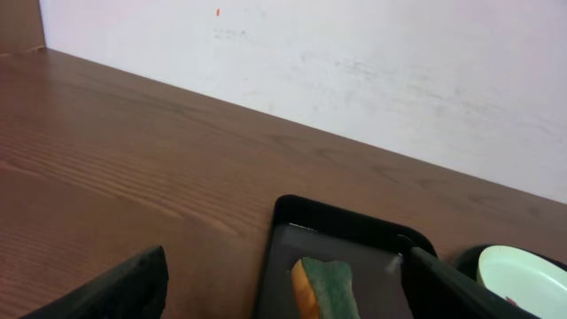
> Tell me how far into the scene pixel (386, 42) sits, measured from the camera.
~21 inches.
> Which one is more in the foreground, pixel (522, 226) or pixel (493, 123)?
Pixel (522, 226).
> what is distance between pixel (493, 123) and pixel (386, 42)
~11 inches.
> Looking at this photo, is pixel (278, 20) or pixel (190, 301) farther from where the picture was taken?
Pixel (278, 20).
> In this picture, how far from the camera is pixel (379, 116)?
~24 inches.
> Compute the depth of pixel (205, 42) in camera coordinates.
~23 inches.
> Estimate the distance that separates pixel (522, 226) and pixel (205, 42).
~27 inches.
> Distance, pixel (379, 116) to pixel (278, 20)?
~11 inches.
